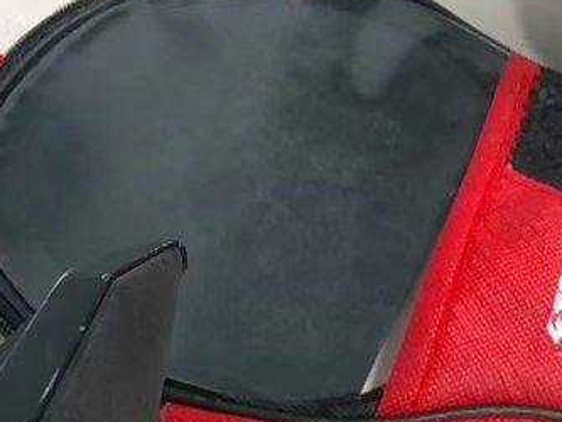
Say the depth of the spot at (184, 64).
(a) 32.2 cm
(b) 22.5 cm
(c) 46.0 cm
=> b
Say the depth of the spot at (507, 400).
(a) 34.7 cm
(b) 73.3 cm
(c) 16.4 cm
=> c
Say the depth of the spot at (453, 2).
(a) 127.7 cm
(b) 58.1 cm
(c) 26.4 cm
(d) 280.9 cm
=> c
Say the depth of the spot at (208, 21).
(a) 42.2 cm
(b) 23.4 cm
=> b
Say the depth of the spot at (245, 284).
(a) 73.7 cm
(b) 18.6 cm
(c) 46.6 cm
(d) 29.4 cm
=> b
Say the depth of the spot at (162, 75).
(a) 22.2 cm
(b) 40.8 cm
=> a
